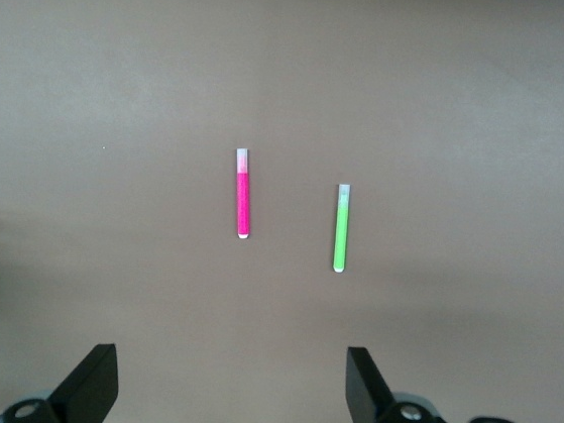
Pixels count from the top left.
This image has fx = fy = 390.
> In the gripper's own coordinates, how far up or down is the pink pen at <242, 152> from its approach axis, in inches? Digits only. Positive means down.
-4.0
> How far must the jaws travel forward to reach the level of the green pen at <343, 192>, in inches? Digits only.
16.5
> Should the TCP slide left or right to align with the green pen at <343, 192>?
right
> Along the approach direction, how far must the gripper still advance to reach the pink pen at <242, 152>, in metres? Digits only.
0.426
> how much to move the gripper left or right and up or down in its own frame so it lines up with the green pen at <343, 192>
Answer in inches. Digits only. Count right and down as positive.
[5.3, -1.7]
